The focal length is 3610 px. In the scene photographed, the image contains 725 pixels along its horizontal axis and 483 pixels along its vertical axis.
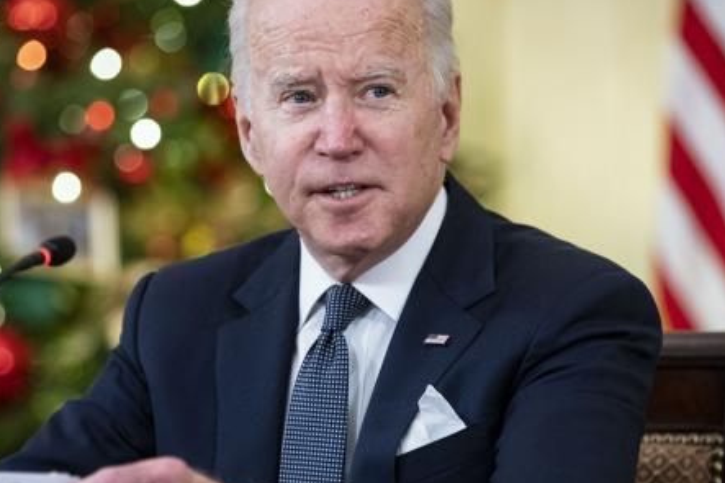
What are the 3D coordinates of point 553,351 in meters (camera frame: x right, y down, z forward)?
(0.22, 0.13, 4.21)

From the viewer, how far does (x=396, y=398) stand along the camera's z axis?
14.0 ft

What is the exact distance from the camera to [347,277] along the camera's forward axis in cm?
463

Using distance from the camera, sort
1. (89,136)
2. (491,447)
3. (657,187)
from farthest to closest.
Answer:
(657,187) → (89,136) → (491,447)

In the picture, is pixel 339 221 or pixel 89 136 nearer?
pixel 339 221

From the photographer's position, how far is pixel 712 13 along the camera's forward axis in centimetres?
896

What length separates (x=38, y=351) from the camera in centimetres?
966

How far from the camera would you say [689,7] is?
9.03 m

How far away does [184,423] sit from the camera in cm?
469

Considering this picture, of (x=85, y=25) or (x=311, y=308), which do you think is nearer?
(x=311, y=308)

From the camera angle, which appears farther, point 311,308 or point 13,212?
point 13,212

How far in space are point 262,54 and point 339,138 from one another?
7.9 inches

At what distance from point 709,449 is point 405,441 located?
72cm

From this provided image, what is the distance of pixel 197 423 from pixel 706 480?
676 mm

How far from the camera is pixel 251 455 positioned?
4.45 m

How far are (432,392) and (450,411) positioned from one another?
0.13ft

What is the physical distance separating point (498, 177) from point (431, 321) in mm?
6872

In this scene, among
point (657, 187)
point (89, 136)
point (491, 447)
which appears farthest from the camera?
point (657, 187)

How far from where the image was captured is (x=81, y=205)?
9.72 meters

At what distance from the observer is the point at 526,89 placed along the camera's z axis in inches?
465

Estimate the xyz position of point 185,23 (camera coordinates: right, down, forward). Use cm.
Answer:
(-49, -60, 992)

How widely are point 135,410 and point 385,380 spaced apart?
664 mm

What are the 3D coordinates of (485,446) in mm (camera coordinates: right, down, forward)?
(143, 239, 4209)
